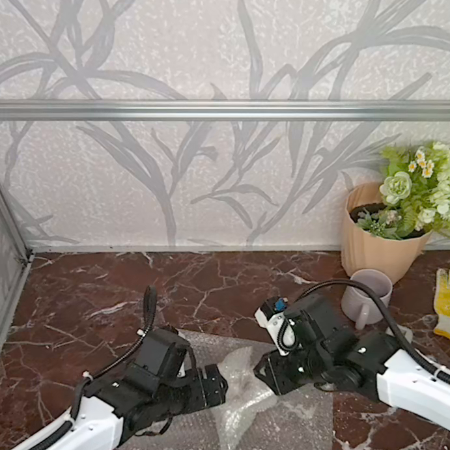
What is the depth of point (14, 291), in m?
1.211
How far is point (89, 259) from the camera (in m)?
1.222
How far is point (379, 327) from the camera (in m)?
1.081
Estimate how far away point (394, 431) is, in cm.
92.5
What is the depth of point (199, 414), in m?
0.751
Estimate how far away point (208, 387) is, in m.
0.769
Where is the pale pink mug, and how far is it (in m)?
(358, 305), 1.034 m
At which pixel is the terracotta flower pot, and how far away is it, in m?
(362, 249), 1.051 m
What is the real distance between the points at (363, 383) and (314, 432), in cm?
35.5
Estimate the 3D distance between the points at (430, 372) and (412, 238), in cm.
53.3
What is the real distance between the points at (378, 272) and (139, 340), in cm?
61.5
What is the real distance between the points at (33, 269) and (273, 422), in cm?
70.7
